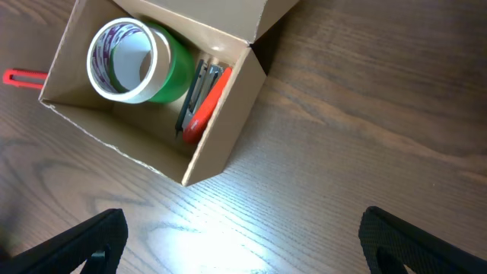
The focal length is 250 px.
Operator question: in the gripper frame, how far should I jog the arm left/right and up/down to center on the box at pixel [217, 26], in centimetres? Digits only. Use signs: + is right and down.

(-2.1, -6.9)

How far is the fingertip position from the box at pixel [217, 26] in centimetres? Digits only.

17.2

